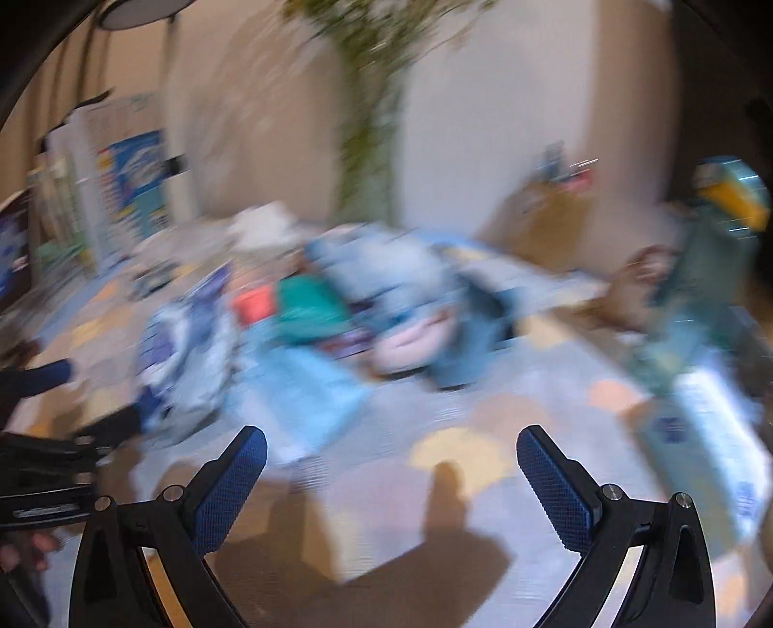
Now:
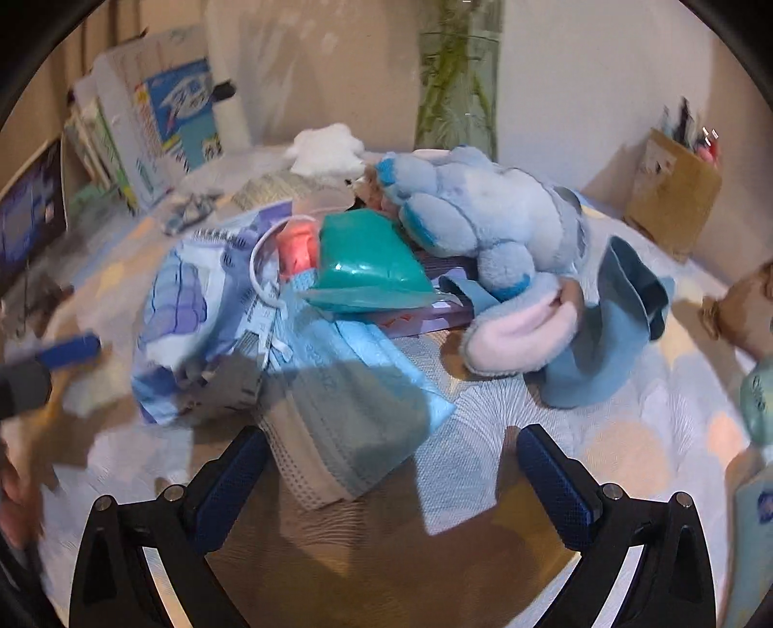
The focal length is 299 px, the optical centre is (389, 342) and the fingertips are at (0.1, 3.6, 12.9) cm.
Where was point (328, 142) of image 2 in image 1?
[267, 219]
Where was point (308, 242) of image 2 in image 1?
[267, 298]
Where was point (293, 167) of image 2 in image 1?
[239, 242]
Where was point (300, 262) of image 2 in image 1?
[260, 313]
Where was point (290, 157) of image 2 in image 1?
[234, 232]
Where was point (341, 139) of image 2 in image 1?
[277, 217]
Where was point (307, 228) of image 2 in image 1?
[264, 289]
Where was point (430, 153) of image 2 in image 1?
[345, 230]
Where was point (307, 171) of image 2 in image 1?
[251, 244]
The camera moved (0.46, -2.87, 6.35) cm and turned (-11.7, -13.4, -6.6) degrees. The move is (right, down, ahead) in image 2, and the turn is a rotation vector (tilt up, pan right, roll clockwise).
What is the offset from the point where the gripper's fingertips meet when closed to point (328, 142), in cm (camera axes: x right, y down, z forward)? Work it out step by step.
Same point in image 1: (267, 219)
Lens distortion: too large to triangulate
Estimated depth ≈ 23.5 cm
Right of the camera ≈ -5.9 cm
Down from the camera ≈ -19.3 cm
From the fingertips = (right, down, depth) − fingertips = (-5.9, -19.3, 23.5) − (0.1, 3.6, 12.9) = (-6.0, -22.9, 10.6) cm
Would the fingertips close on that exact spot? no
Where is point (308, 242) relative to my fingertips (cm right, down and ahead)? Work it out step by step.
Same point in image 1: (267, 298)
Lens distortion: too large to triangulate
Estimated depth ≈ 13.9 cm
Right of the camera ≈ -4.0 cm
Down from the camera ≈ -5.0 cm
From the fingertips = (right, down, depth) − fingertips = (-4.0, -5.0, 13.9) − (0.1, 3.6, 12.9) = (-4.1, -8.6, 1.0) cm
Would the fingertips close on that exact spot? no
